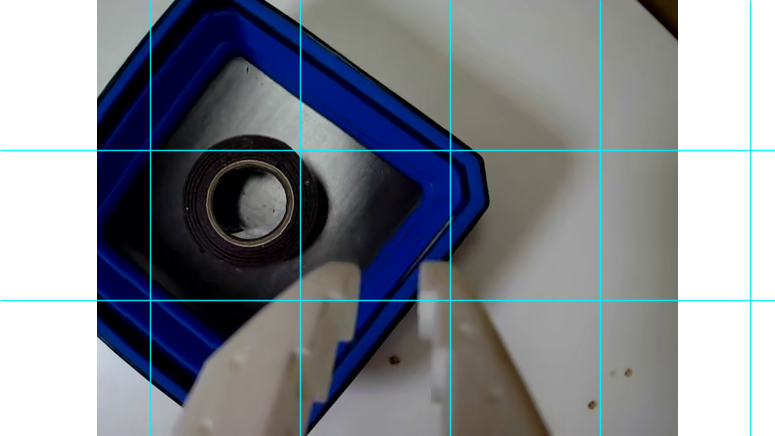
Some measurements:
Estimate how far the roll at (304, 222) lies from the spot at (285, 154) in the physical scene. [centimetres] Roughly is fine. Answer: Straight line: 5 centimeters.
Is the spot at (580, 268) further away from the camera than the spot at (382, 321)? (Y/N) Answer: Y
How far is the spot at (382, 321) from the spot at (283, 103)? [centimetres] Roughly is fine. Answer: roughly 16 centimeters
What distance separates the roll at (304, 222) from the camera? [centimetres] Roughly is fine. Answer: Approximately 15 centimeters.
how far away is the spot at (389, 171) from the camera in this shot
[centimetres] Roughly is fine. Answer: 17 centimeters.
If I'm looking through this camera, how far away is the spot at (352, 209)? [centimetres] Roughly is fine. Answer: Close to 17 centimeters.
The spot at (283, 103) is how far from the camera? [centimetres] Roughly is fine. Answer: Roughly 16 centimeters from the viewpoint.
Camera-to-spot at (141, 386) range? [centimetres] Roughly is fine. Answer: About 16 centimeters from the camera.
